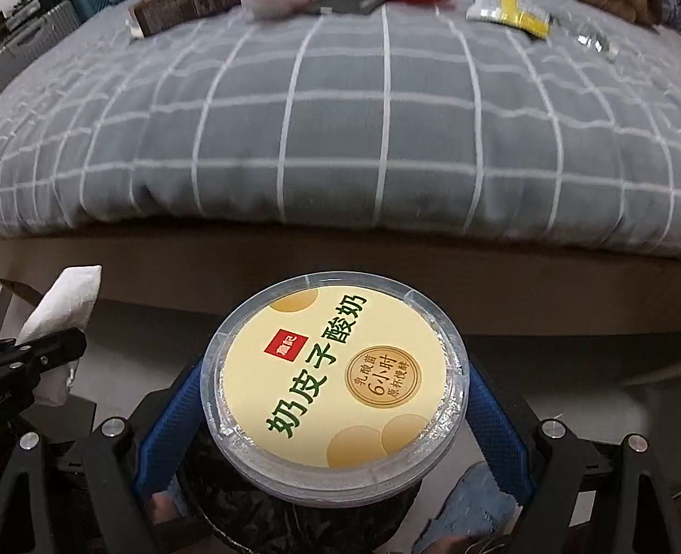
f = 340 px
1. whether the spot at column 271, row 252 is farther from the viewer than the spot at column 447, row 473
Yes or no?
no
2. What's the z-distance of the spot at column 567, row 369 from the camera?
53.7 cm from the camera.
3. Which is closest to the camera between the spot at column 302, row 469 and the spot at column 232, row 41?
the spot at column 302, row 469
